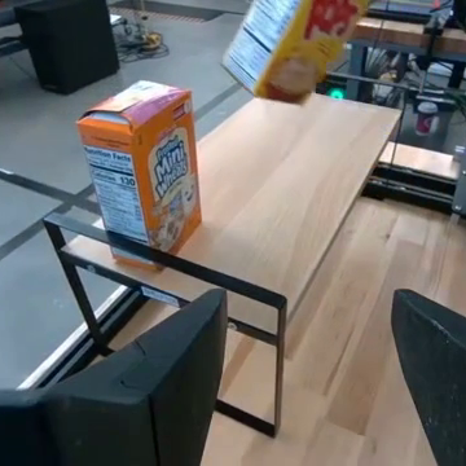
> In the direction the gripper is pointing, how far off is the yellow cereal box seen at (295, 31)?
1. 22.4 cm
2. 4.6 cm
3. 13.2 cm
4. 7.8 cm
1.
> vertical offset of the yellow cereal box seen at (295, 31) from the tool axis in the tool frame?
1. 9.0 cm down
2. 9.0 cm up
2.
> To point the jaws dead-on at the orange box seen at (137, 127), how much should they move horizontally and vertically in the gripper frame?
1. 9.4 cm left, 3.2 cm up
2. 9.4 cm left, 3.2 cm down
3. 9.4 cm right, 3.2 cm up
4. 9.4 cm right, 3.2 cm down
1.
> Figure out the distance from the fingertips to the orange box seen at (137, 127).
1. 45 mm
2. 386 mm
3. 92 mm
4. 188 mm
4.
